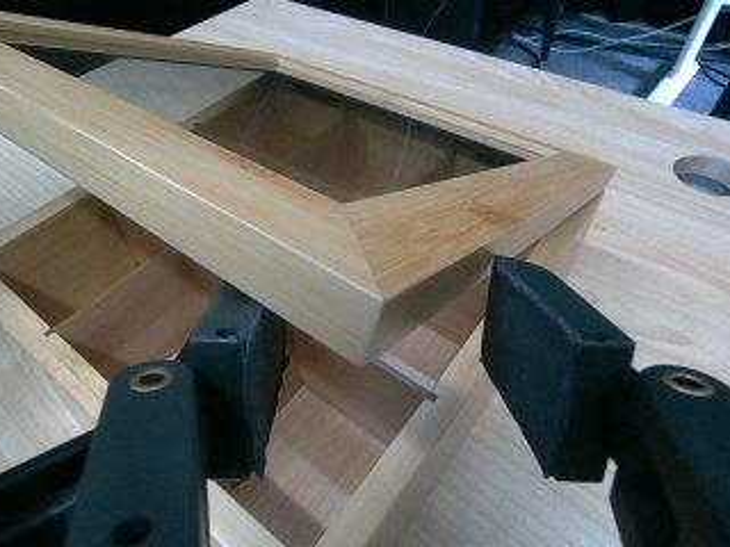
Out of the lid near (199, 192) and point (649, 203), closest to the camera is the lid near (199, 192).
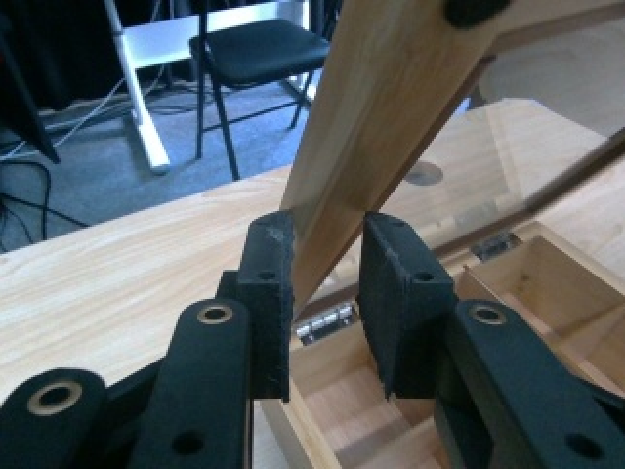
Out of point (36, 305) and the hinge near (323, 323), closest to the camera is the hinge near (323, 323).
